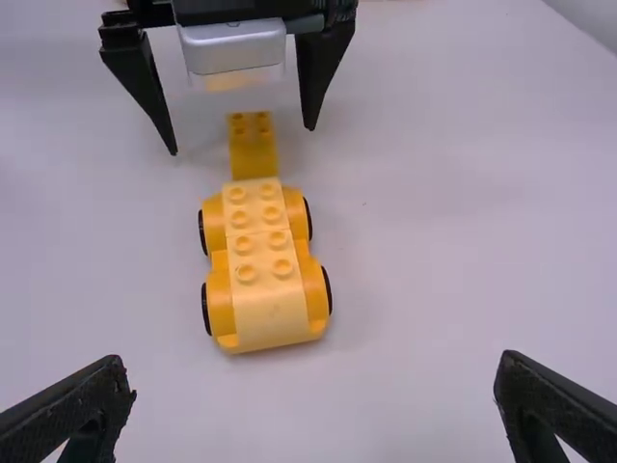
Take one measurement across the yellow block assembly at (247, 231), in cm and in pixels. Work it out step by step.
Actual size ≈ 5.9 cm
Edges: (201, 239), (310, 221)
Size in the image = √((310 - 201)² + (239 - 221)²) = 110 px
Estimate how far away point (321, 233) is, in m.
0.235
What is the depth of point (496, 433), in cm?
17.1
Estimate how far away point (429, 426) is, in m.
0.172
